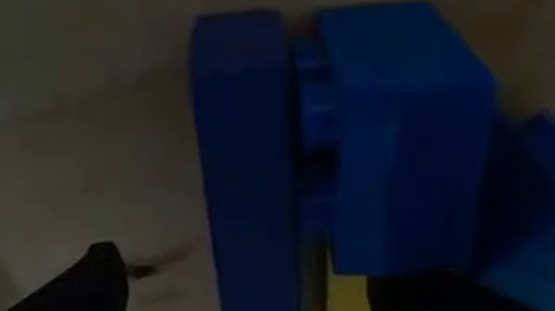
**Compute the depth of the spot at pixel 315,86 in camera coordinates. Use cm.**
8.4 cm, roughly.

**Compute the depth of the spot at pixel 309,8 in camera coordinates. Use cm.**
10.4 cm, roughly.

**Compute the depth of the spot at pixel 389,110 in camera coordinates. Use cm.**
7.9 cm, roughly.

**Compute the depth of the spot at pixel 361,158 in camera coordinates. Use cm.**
8.3 cm, roughly.

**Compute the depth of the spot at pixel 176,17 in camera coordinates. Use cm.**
10.4 cm, roughly.

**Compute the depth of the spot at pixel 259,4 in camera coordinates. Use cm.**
10.4 cm, roughly.

